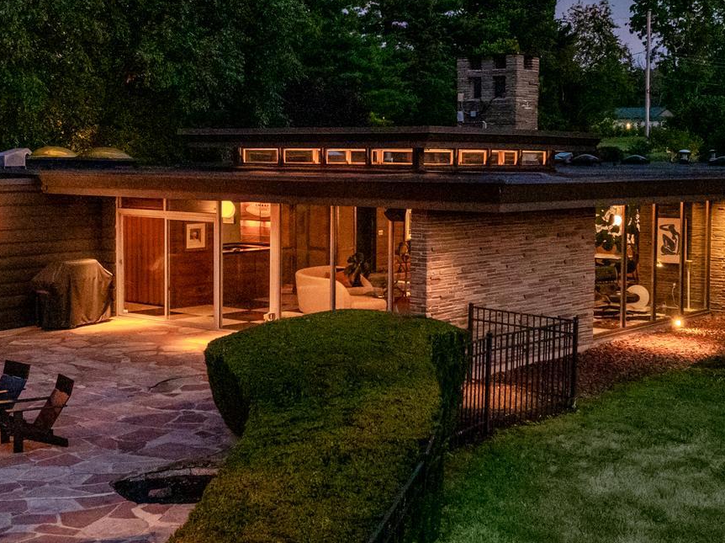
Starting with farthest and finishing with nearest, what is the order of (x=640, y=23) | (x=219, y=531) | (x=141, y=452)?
(x=640, y=23)
(x=141, y=452)
(x=219, y=531)

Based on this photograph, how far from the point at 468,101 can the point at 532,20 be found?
1017 inches

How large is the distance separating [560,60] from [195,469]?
4284 cm

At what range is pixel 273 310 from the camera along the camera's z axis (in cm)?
1535

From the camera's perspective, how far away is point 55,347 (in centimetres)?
1437

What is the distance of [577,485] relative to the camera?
353 inches

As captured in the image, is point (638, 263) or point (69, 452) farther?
point (638, 263)

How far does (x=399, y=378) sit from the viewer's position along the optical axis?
7.69 m

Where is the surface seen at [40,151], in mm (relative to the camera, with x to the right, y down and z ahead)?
(-6155, -2315, 18116)

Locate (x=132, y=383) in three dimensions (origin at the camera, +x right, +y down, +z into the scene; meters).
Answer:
(-2.91, 1.40, 12.11)

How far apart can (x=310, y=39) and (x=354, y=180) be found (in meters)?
25.8

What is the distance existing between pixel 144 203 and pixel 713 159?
54.0 ft

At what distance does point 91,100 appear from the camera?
92.0 ft

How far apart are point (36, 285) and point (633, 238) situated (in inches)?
420

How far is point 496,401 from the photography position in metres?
11.5

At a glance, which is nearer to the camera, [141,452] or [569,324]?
[141,452]

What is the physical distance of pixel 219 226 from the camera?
50.3ft

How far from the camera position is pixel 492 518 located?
26.6 ft

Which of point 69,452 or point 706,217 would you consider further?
point 706,217

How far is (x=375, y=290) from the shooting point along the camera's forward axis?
15.1m

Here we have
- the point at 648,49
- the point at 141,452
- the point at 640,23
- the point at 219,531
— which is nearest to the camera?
the point at 219,531

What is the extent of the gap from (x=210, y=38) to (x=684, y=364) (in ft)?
58.9

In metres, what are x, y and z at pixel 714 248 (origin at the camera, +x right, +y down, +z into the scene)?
(6.94, -0.47, 18.35)
